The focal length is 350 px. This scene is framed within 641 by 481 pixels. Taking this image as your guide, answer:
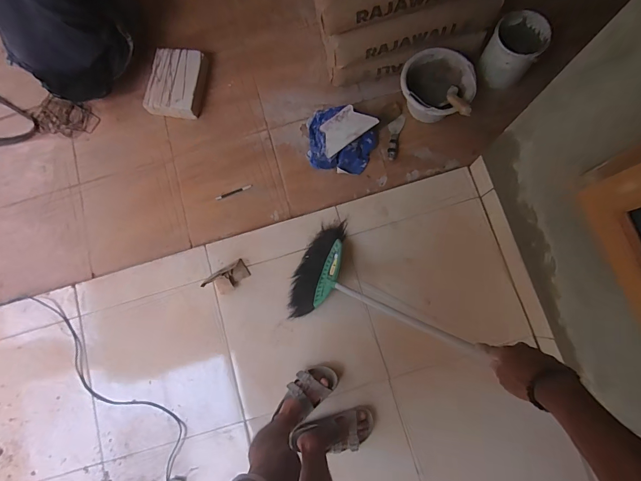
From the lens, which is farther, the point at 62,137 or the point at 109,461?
the point at 62,137

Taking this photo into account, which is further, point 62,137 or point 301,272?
point 62,137

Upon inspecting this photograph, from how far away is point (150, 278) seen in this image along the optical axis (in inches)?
47.96

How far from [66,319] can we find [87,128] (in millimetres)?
727

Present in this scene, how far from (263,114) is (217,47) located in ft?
1.035

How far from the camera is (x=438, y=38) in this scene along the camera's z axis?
114.6cm

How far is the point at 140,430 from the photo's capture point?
112.6 cm

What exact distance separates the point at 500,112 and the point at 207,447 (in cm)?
153.7

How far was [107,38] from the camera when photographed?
1.184 meters

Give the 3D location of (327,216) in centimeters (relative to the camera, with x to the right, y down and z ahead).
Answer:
(2.5, -8.4, 121.9)

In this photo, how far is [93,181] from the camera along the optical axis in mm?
1323

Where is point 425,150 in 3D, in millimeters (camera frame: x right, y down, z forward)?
(385, -326, 1262)

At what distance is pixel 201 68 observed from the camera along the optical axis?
130.8 centimetres

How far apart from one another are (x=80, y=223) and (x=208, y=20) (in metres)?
0.917

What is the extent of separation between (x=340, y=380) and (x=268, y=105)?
1028 mm

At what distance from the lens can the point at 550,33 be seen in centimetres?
110.1

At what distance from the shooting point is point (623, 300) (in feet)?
2.304

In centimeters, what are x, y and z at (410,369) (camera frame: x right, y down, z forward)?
(28.7, 41.5, 110.7)

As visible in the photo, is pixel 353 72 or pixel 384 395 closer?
pixel 384 395

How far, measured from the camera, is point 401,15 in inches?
40.30

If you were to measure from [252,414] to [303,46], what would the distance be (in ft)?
4.347
